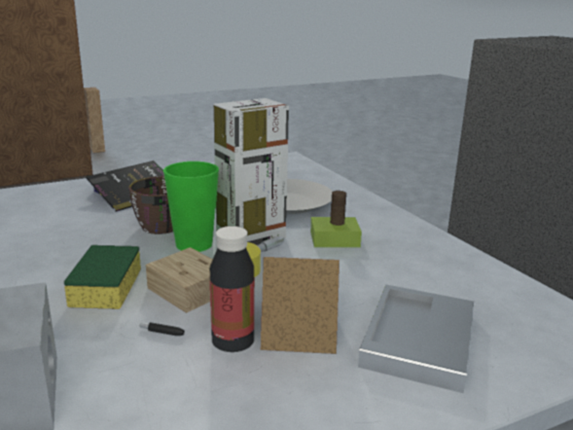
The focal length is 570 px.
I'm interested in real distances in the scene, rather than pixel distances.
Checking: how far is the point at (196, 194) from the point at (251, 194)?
roughly 8 cm
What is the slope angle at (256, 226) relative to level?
roughly 90 degrees
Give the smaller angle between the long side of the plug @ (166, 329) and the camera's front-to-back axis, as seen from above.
roughly 77 degrees
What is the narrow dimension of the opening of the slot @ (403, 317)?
roughly 5 cm
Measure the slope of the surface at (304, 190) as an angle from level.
roughly 25 degrees
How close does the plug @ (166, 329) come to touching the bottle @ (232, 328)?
roughly 3 cm
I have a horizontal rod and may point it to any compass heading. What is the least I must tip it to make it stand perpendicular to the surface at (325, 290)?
roughly 21 degrees
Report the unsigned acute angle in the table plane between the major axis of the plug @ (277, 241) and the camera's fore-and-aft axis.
roughly 43 degrees
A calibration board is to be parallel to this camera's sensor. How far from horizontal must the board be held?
roughly 68 degrees
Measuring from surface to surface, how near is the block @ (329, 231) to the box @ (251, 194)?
roughly 4 cm
